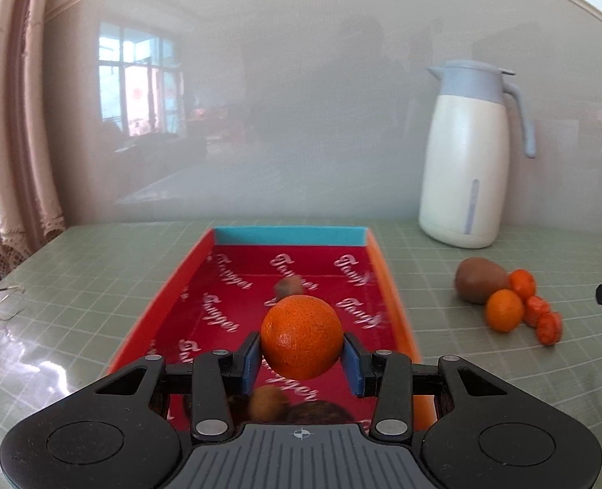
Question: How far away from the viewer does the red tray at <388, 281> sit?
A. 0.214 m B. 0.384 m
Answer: A

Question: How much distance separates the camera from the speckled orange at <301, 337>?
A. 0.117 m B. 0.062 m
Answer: A

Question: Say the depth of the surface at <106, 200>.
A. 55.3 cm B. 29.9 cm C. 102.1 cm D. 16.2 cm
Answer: A

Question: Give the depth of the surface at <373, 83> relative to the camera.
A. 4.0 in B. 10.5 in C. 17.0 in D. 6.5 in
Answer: C

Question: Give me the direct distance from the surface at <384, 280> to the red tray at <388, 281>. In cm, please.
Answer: 1.5 cm

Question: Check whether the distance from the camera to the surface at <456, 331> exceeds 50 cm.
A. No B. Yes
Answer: A

